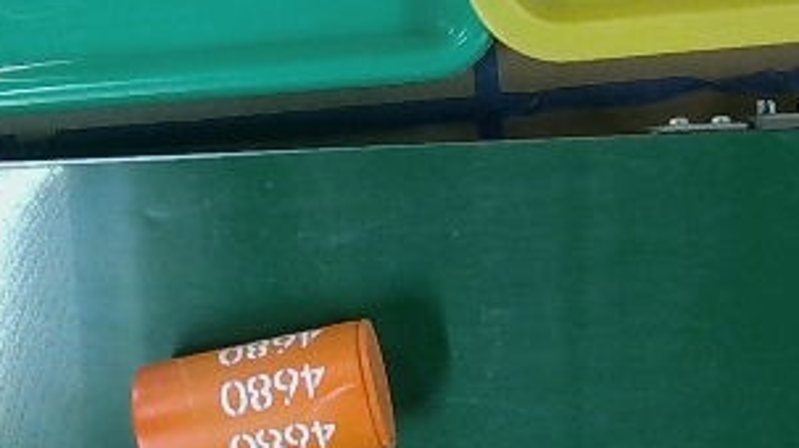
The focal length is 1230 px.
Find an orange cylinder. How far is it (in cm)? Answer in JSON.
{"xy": [251, 412], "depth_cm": 41.1}
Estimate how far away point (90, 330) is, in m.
0.434
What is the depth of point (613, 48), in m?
0.465
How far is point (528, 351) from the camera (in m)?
0.436
